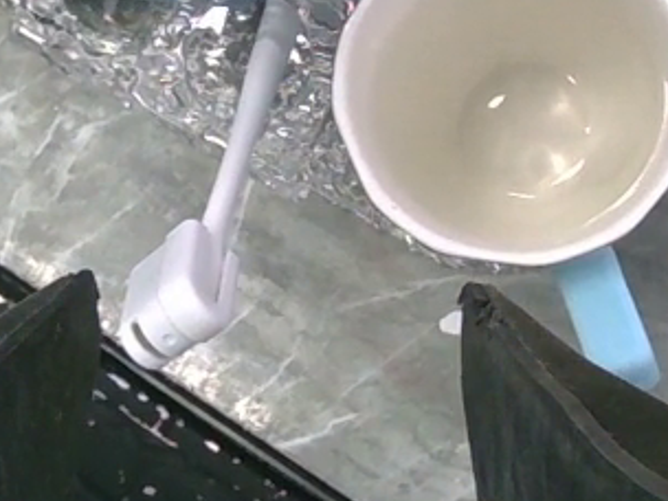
point (469, 234) distance from lens (inches):
8.9
point (209, 409) range from camera (inches):
13.9
camera-to-point (297, 407) distance (inches):
13.6
measured depth of point (414, 64) (inches):
9.5
